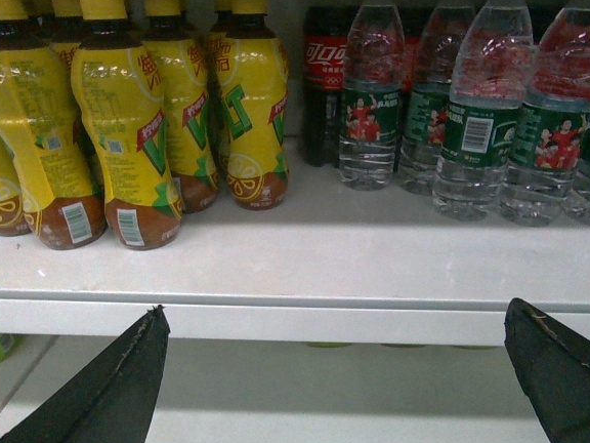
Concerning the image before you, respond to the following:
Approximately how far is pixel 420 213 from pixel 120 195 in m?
0.294

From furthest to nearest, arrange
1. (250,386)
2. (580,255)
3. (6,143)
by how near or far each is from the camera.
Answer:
1. (250,386)
2. (580,255)
3. (6,143)

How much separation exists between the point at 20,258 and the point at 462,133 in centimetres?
41.7

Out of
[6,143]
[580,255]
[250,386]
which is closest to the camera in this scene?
[6,143]

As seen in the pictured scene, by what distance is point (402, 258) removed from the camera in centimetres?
36.6

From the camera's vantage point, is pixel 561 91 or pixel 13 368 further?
pixel 13 368

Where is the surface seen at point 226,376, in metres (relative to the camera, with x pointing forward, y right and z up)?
(0.562, -0.094, -0.215)

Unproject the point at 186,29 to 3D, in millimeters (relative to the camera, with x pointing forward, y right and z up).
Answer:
(377, -98, 175)

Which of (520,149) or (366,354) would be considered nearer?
(520,149)

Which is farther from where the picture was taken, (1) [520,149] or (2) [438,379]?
(2) [438,379]

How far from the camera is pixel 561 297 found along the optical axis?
1.043 feet

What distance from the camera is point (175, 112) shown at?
15.01 inches

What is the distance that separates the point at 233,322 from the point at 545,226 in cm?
32.5

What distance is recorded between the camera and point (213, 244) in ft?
1.266

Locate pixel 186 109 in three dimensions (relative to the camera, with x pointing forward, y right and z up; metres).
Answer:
(0.384, -0.100, 0.104)

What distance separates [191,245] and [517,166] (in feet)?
1.054

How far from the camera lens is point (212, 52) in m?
0.385

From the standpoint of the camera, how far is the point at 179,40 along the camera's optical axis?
0.365 m

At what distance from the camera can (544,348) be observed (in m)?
0.085

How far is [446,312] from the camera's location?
310 mm

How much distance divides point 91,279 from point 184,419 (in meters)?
0.263

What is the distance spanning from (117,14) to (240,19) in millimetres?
109

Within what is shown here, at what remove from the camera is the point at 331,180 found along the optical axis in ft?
1.688
